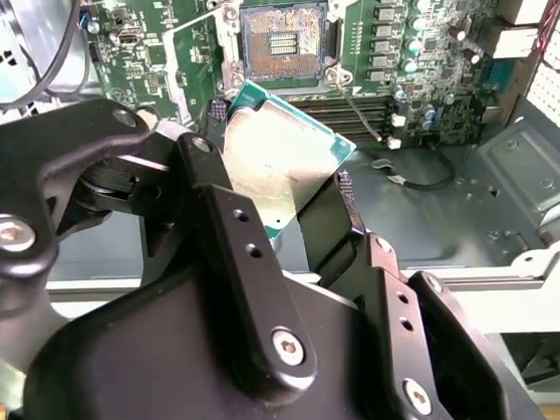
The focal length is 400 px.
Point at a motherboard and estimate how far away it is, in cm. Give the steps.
Location: (404, 60)
Edges: (98, 73), (490, 73)
Size in pixels = 490 - 98 = 392 px
True size: about 29.3 cm
Depth = focal length * true size / size in pixels = 400 * 29.3 / 392 = 29.9 cm
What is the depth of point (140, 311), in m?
0.067
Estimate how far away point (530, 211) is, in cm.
23.1
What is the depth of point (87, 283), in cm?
24.2
